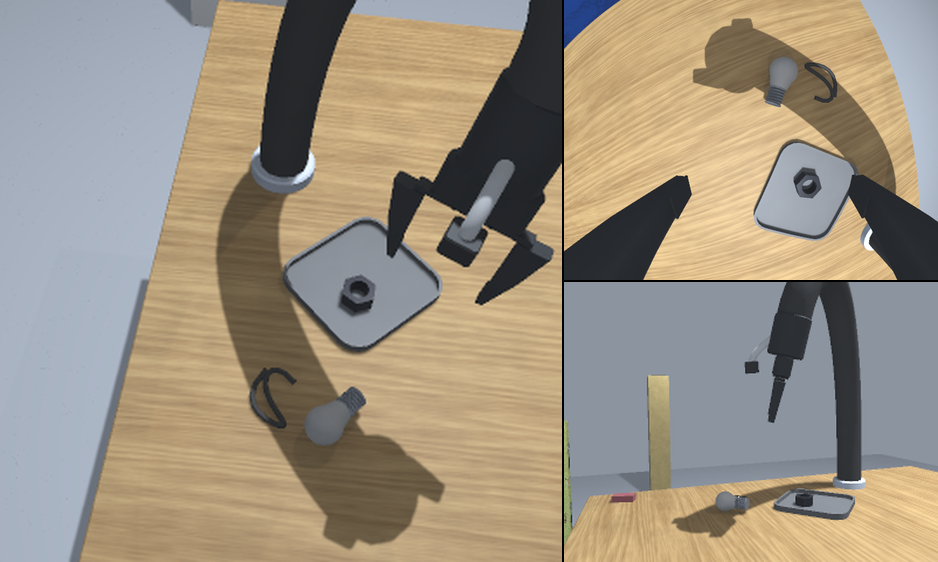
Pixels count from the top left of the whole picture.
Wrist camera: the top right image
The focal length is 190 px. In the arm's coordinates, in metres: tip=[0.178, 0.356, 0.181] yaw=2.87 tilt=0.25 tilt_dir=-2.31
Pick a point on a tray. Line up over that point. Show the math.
Tray: at (795, 210)
Going straight down, the gripper lands at: (754, 138)
Error right in the image ~ 0.071 m
Error up in the image ~ -0.132 m
Image right, in the arm's axes = (cos(yaw), sin(yaw)) = (cos(2.87), sin(2.87)) = (-0.963, 0.268)
Image up, in the arm's axes = (-sin(yaw), cos(yaw)) = (-0.268, -0.963)
Move = error right * image right + error up * image up = 0.071 * (-0.963, 0.268) + (-0.132) * (-0.268, -0.963) = (-0.033, 0.146) m
New position = tip + move = (0.178, 0.356) + (-0.033, 0.146) = (0.145, 0.502) m
Length of the move = sqrt((-0.033)**2 + 0.146**2) = 0.150 m
Already lined up (within 0.02 m)? 0.150 >= 0.02, so no
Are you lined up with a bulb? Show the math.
Bulb: at (780, 79)
Going straight down, the gripper lands at: (754, 138)
Error right in the image ~ 0.035 m
Error up in the image ~ 0.086 m
Image right, in the arm's axes = (cos(yaw), sin(yaw)) = (cos(2.87), sin(2.87)) = (-0.963, 0.268)
Image up, in the arm's axes = (-sin(yaw), cos(yaw)) = (-0.268, -0.963)
Move = error right * image right + error up * image up = 0.035 * (-0.963, 0.268) + 0.086 * (-0.268, -0.963) = (-0.057, -0.073) m
New position = tip + move = (0.178, 0.356) + (-0.057, -0.073) = (0.121, 0.283) m
Length of the move = sqrt((-0.057)**2 + (-0.073)**2) = 0.093 m
Lined up (within 0.02 m)? 0.093 >= 0.02, so no
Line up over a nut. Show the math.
Nut: at (810, 190)
Going straight down, the gripper lands at: (754, 138)
Error right in the image ~ 0.091 m
Error up in the image ~ -0.089 m
Image right, in the arm's axes = (cos(yaw), sin(yaw)) = (cos(2.87), sin(2.87)) = (-0.963, 0.268)
Image up, in the arm's axes = (-sin(yaw), cos(yaw)) = (-0.268, -0.963)
Move = error right * image right + error up * image up = 0.091 * (-0.963, 0.268) + (-0.089) * (-0.268, -0.963) = (-0.064, 0.110) m
New position = tip + move = (0.178, 0.356) + (-0.064, 0.110) = (0.114, 0.466) m
Length of the move = sqrt((-0.064)**2 + 0.110**2) = 0.127 m
Already lined up (within 0.02 m)? 0.127 >= 0.02, so no
